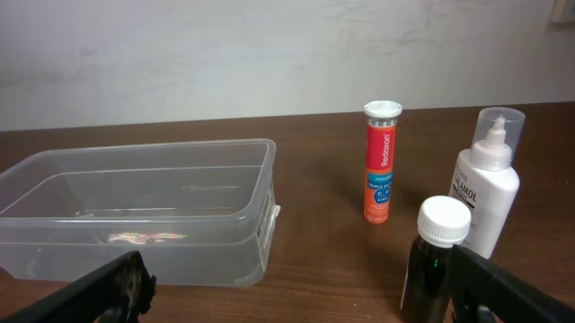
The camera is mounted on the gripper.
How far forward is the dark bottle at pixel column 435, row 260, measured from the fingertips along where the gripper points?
7.4cm
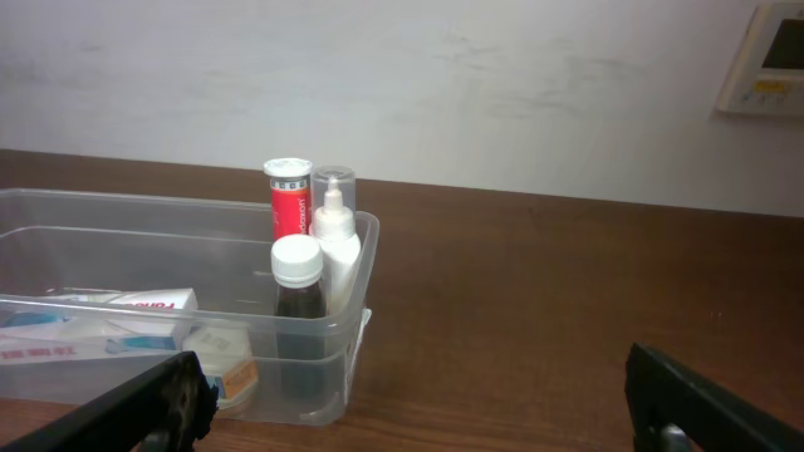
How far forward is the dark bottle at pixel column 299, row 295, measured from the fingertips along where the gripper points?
14.0cm
